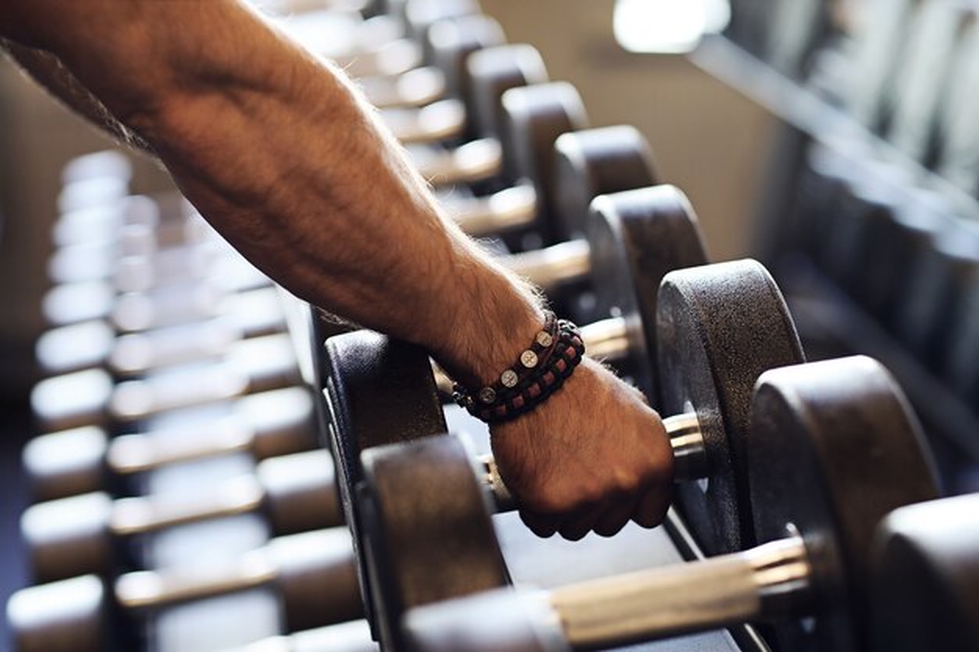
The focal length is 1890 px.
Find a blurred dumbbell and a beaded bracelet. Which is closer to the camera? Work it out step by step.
Blurred dumbbell: pixel (152, 513), depth ~ 177.0 cm
Beaded bracelet: pixel (527, 376), depth ~ 119.0 cm
Compare the depths: 119.0 < 177.0
Closer: beaded bracelet
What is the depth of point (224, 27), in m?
1.087
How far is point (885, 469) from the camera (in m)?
0.999
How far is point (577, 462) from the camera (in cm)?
118.1
